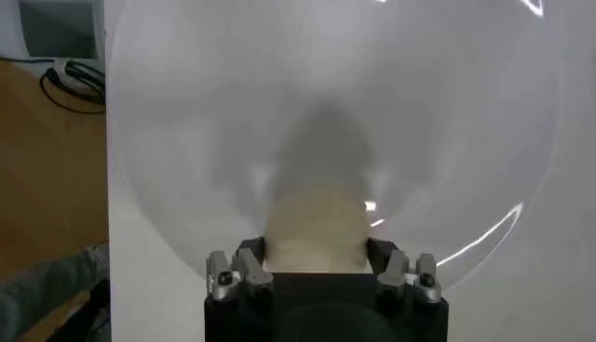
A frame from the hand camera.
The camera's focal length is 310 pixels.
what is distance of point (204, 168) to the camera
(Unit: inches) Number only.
9.7
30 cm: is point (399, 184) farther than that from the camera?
no
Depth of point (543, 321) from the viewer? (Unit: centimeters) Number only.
26.7
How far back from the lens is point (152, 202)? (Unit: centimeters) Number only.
24.1
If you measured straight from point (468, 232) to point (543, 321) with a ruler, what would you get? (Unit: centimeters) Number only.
11.4
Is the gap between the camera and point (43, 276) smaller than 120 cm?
yes
